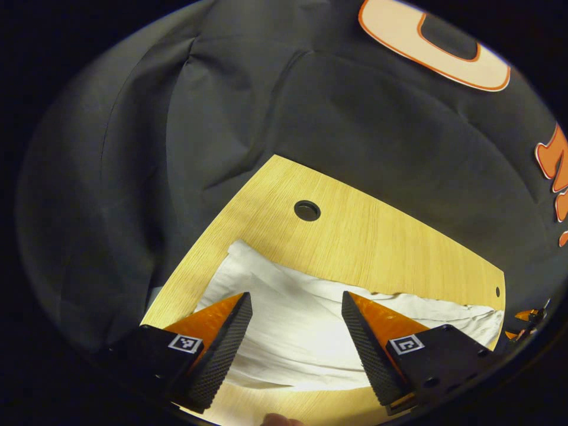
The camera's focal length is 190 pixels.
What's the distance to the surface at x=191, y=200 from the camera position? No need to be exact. 41 cm.
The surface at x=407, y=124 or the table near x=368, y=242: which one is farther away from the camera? The table near x=368, y=242.
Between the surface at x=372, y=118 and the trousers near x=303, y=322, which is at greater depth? The surface at x=372, y=118.
